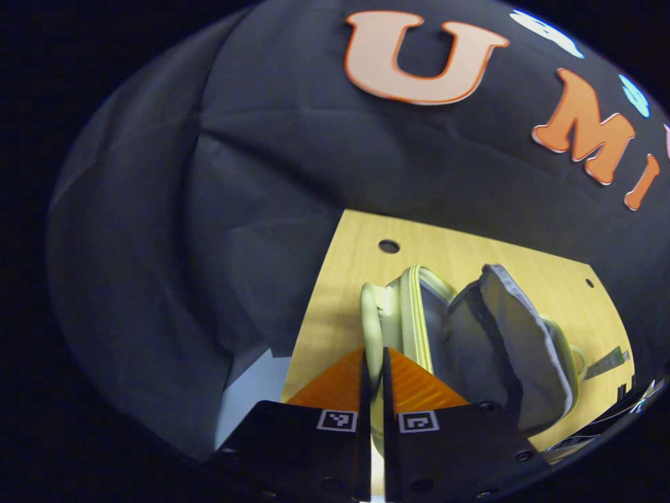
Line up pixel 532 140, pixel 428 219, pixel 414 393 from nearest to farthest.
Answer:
pixel 414 393, pixel 532 140, pixel 428 219

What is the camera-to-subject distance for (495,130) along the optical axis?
341mm

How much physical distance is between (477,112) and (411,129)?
16.6 cm

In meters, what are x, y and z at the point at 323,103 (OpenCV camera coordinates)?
(-0.046, -0.378, 0.402)

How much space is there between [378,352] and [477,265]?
1.754 ft

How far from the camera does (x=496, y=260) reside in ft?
1.74

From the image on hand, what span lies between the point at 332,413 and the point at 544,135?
2.200 feet

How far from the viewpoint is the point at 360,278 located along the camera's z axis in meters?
0.49

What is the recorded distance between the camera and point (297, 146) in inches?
20.05

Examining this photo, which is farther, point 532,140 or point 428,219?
point 428,219

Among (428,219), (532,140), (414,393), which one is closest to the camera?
(414,393)

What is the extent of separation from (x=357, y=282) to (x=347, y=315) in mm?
93

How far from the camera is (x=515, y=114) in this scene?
282mm

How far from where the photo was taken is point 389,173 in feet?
1.74

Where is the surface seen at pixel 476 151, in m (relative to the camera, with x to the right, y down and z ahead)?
(0.324, -0.279, 0.406)

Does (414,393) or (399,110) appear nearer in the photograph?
(414,393)

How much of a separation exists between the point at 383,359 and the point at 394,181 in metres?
0.53

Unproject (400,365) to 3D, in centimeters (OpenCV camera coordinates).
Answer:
(3.5, 7.5, 10.9)

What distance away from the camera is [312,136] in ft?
1.58

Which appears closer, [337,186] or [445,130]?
[445,130]

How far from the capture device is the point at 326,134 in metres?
0.47

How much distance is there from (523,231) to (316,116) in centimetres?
70.2

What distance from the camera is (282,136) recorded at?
48.7 cm
